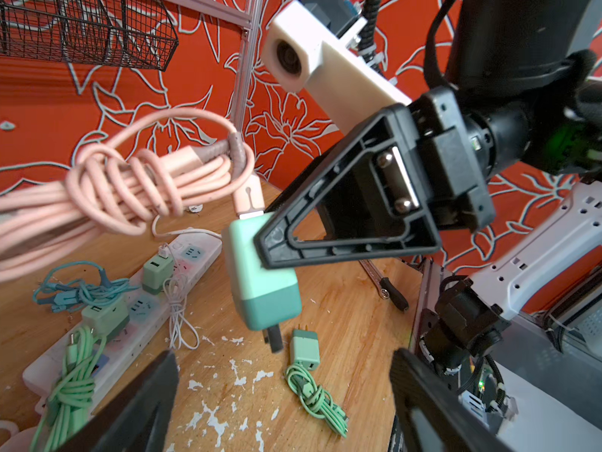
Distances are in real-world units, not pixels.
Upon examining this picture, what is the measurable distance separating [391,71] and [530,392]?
675 mm

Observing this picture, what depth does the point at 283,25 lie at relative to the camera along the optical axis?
0.422 feet

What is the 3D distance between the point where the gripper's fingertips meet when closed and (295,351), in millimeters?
308

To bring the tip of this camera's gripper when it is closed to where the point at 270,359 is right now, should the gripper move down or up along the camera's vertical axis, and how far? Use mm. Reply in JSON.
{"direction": "down", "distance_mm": 138}

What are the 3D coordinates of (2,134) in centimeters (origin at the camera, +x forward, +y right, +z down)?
(40.4, -52.4, -15.0)

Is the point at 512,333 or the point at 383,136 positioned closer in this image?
the point at 383,136

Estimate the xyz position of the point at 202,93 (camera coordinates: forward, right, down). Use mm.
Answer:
(721, -293, -369)

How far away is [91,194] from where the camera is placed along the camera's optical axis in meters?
0.085

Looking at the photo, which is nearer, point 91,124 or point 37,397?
point 37,397

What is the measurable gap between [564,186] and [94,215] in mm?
792

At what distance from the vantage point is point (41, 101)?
42.8 centimetres

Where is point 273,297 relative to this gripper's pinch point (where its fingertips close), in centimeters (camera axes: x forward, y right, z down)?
(1.5, -0.5, -1.9)

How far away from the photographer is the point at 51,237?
3.29 inches

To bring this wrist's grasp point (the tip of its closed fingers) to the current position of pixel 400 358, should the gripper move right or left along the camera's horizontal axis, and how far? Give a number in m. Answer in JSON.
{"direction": "right", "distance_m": 0.042}

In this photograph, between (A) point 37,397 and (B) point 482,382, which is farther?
(B) point 482,382

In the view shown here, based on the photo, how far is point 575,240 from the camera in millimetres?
344

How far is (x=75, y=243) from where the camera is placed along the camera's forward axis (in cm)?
8.8

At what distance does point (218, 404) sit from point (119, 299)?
17.4 cm

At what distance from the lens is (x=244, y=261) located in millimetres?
107

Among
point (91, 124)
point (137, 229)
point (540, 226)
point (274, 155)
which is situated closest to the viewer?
point (137, 229)

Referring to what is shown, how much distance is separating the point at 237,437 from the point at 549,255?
0.449m

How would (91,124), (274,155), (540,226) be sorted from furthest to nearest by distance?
(274,155)
(91,124)
(540,226)

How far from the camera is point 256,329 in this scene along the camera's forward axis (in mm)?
111

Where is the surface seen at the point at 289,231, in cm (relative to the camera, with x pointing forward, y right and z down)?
(10.9, -0.5, 0.2)

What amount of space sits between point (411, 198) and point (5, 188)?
689 millimetres

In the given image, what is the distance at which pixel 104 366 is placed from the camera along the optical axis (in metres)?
0.283

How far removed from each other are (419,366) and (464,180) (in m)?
0.077
